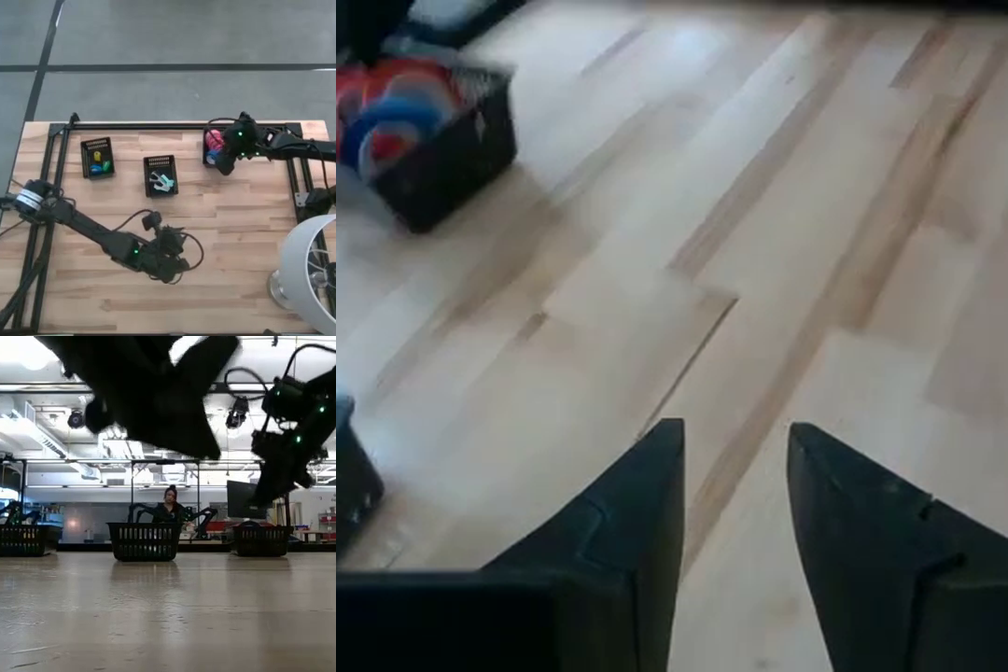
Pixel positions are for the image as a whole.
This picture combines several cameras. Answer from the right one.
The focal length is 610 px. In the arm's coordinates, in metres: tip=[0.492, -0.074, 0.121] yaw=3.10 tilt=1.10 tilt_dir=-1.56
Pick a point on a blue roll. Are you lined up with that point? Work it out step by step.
Blue roll: pixel (385, 122)
Going straight down, the gripper lands at: (747, 633)
Error right in the picture: about -0.190 m
Error up in the picture: about 0.270 m
Picture right, in the arm's axes = (cos(yaw), sin(yaw)) = (cos(3.10), sin(3.10)) = (-0.999, 0.042)
Picture up, in the arm's axes = (-sin(yaw), cos(yaw)) = (-0.042, -0.999)
Move = error right * picture right + error up * picture up = -0.190 * (-0.999, 0.042) + 0.270 * (-0.042, -0.999) = (0.178, -0.278) m
Target = tip + move = (0.492, -0.074) + (0.178, -0.278) = (0.670, -0.352) m
Length of the move = sqrt(0.178^2 + (-0.278)^2) = 0.330 m
Lined up (within 0.02 m)? 0.330 >= 0.02, so no
